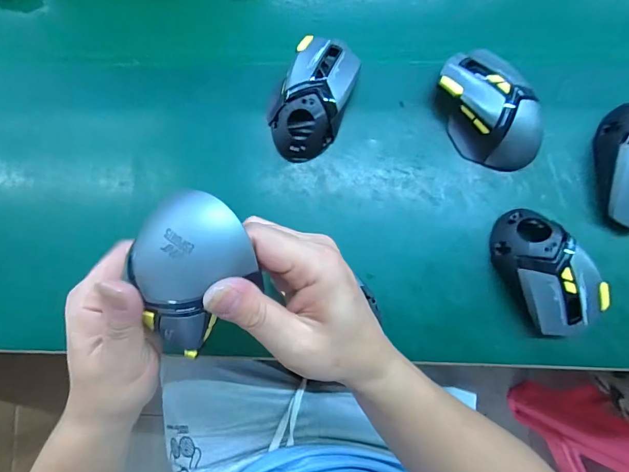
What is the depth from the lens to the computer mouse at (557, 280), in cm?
32.7
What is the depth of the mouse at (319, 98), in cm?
34.9
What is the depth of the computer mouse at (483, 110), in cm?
33.8
